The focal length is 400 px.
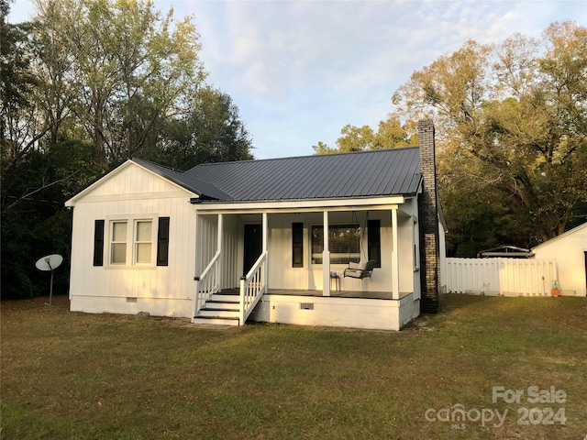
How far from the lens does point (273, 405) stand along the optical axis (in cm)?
452

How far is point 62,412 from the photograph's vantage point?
14.3ft

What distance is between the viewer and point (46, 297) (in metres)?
16.1

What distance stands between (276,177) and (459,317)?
22.1 feet

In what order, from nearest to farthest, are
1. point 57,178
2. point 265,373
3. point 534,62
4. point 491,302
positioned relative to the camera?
point 265,373 < point 491,302 < point 57,178 < point 534,62

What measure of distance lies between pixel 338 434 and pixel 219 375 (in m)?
2.38

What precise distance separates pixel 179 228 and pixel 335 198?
4.38 meters

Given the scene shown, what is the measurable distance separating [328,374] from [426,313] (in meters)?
6.59

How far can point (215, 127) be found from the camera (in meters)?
25.1

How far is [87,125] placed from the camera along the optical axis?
72.0ft

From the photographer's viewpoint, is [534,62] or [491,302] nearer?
[491,302]

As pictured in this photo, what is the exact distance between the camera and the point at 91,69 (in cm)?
2116

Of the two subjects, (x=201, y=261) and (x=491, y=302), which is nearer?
(x=201, y=261)

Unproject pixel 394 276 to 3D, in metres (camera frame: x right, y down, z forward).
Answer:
(2.25, 1.25, 8.87)

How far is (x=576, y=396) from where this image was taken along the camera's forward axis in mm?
4871

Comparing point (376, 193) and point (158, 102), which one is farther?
point (158, 102)

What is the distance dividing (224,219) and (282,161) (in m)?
4.07

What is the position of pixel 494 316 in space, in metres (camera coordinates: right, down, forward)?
(5.45, 2.62, 10.80)

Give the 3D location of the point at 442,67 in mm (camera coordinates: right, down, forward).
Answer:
(8728, -8943, 23359)

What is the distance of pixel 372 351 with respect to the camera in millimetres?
6945

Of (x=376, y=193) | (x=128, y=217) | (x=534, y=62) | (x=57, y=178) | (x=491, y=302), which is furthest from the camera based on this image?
(x=534, y=62)

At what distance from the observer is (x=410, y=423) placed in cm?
406

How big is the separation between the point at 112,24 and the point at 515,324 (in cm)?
2369
